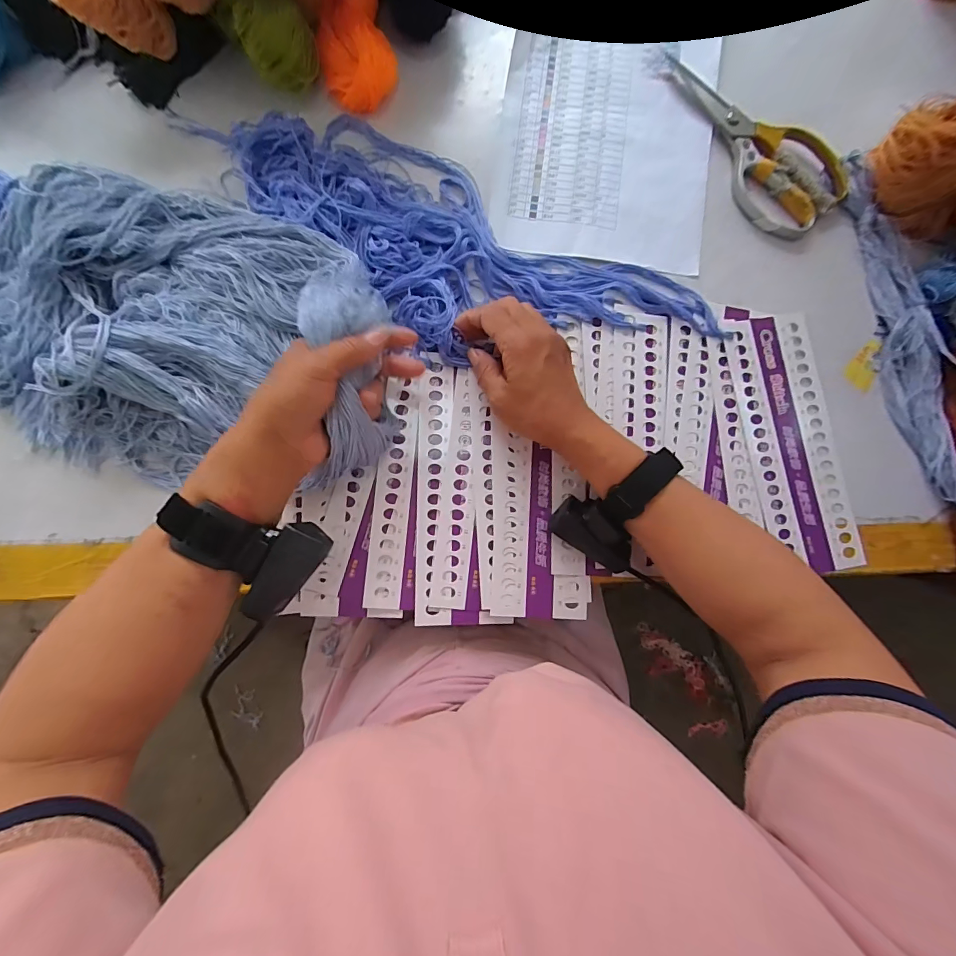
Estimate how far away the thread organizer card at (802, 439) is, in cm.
38.6
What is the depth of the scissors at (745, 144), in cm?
40.7
